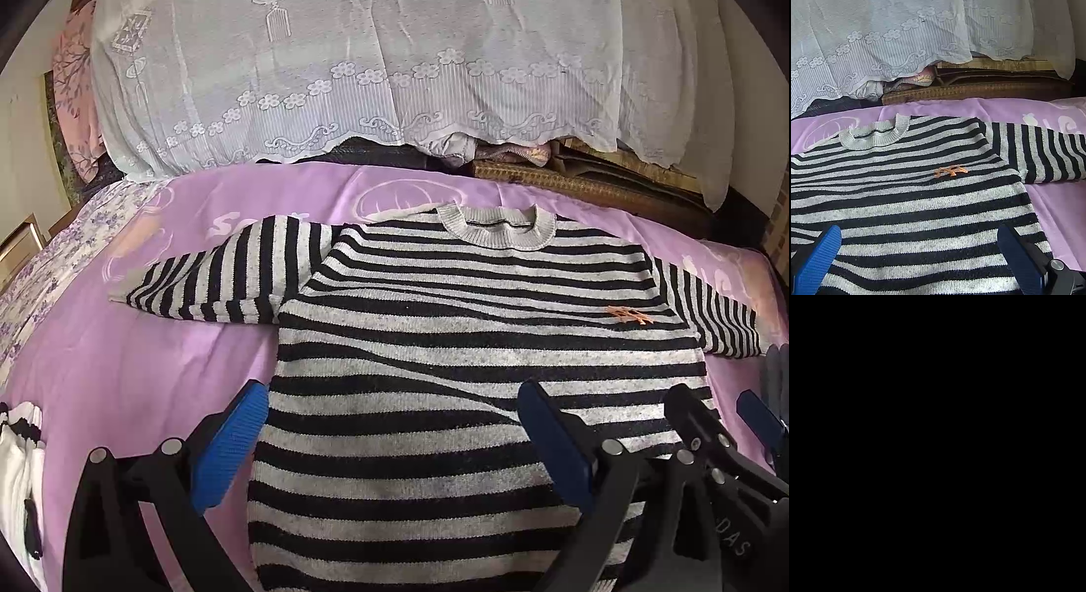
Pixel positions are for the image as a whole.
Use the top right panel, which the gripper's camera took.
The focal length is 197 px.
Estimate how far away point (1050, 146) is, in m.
0.295
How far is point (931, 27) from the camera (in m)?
0.461
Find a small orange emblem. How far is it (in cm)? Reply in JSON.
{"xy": [950, 172], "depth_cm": 26.0}
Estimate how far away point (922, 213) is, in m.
0.217
